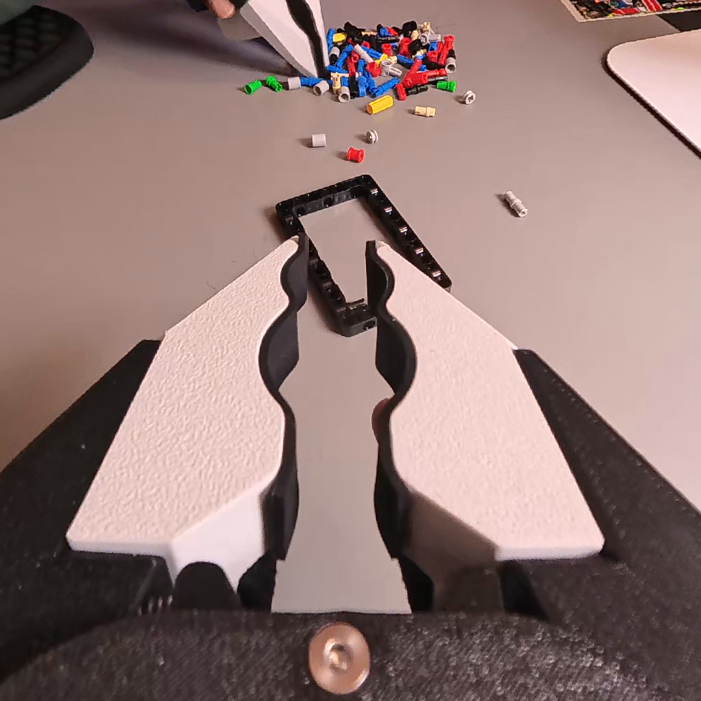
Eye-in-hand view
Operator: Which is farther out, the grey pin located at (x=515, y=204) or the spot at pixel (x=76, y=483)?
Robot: The grey pin located at (x=515, y=204).
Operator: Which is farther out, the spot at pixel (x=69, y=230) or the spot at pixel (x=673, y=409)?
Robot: The spot at pixel (x=69, y=230).
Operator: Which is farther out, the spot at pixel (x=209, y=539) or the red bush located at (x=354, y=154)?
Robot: The red bush located at (x=354, y=154).
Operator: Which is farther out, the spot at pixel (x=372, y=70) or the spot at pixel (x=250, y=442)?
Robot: The spot at pixel (x=372, y=70).
